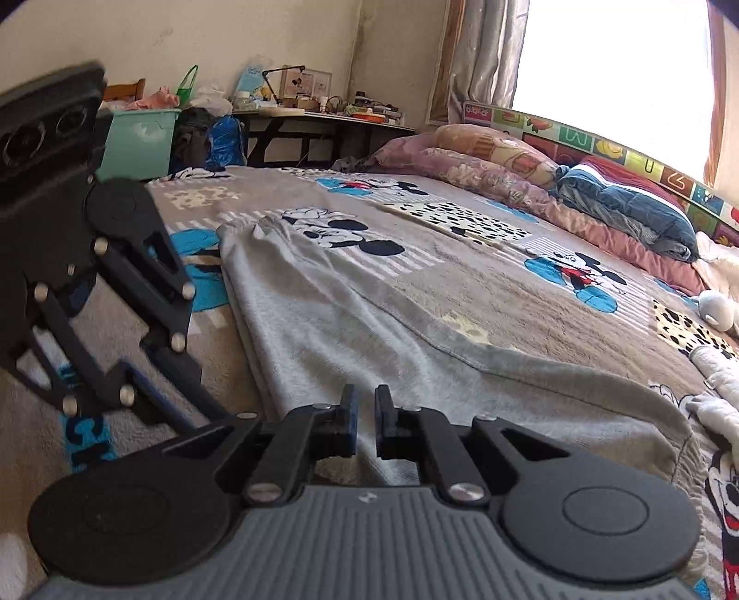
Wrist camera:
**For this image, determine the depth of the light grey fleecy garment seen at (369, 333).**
Around 26.7 centimeters.

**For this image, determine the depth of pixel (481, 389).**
Around 22.9 centimeters.

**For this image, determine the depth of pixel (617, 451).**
Around 13.7 centimeters.

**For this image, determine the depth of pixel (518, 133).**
Around 139.3 centimeters.

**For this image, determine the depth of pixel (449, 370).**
Around 25.0 centimeters.

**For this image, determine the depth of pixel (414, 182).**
Around 113.4 centimeters.

